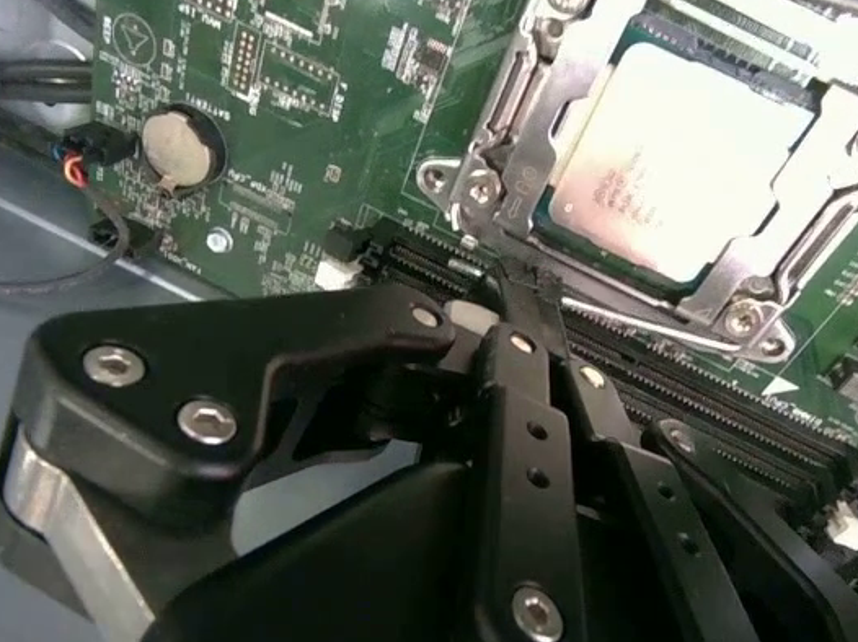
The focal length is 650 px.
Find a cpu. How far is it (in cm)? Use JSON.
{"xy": [685, 142], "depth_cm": 13.5}
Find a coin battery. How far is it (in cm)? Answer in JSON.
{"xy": [176, 149], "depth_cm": 16.8}
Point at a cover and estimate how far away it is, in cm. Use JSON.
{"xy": [537, 140], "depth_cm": 14.3}
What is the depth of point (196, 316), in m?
0.08
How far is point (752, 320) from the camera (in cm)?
15.3
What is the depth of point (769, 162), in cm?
13.3
